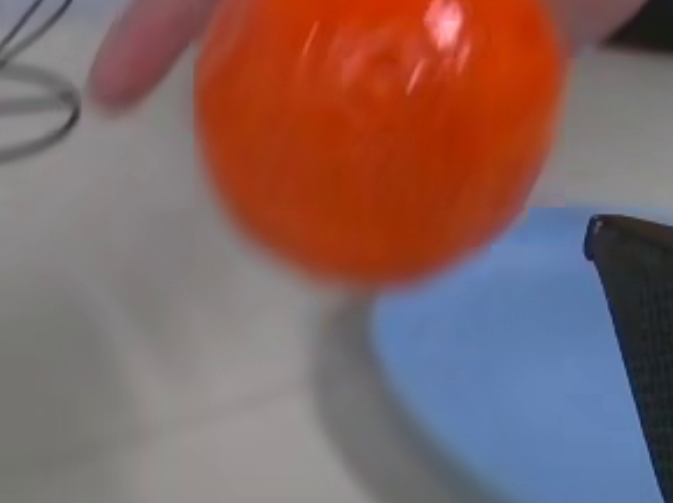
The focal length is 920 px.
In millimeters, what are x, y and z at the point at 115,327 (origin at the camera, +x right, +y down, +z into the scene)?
(-82, 28, 337)

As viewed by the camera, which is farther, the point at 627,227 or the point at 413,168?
the point at 413,168

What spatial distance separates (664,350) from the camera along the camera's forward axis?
95mm

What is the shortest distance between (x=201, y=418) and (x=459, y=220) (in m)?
0.172

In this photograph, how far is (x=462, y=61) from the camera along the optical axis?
14.0 centimetres

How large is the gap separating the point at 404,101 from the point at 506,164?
2.4 cm

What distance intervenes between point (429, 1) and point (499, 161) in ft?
0.096

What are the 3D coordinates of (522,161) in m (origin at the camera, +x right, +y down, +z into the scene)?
(0.030, -0.015, 0.157)

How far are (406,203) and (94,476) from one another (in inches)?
6.64

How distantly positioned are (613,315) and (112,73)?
0.135m

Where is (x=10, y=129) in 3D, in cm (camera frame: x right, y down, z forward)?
(-17.3, -6.5, 46.9)

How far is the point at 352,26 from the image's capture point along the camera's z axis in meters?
0.136

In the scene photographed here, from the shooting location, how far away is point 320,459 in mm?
293

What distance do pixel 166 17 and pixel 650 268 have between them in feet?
0.450

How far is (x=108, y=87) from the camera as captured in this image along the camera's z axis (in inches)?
8.03

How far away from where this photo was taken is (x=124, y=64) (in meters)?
0.202

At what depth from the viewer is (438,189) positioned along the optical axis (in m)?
0.150

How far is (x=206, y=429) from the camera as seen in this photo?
0.975ft

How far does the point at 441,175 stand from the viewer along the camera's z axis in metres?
0.148

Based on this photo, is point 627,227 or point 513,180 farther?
point 513,180
